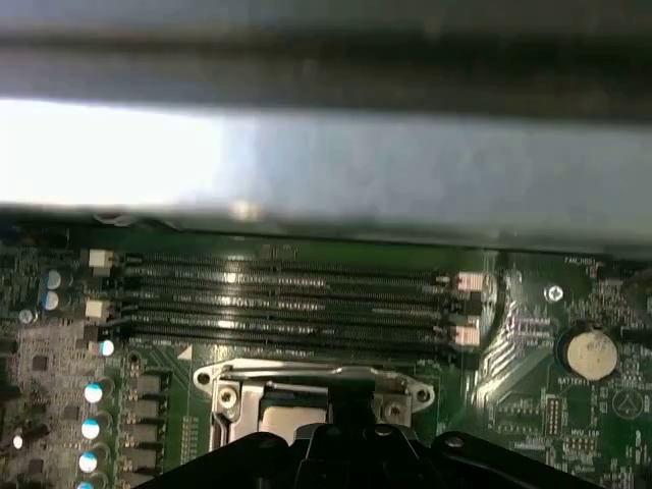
- Tell me the distance between the camera and the cpu located at 290,418.
- 16.4 cm
- Is the separation between the coin battery located at 591,351 and the camera under 7 cm? Answer yes or no.
- no
- Range to pixel 629,431?
- 16.6 cm
- Give me the depth of pixel 634,296.
- 16.7 cm
- What is the depth value of pixel 312,446?
- 10.7 cm
- What's the distance from my viewpoint to pixel 394,473?
- 9.6 cm
- Checking: how far is pixel 390,292 from my camera right now?
- 17.1 cm
- From this vantage point, how far off is pixel 18,364?
- 17.8 cm
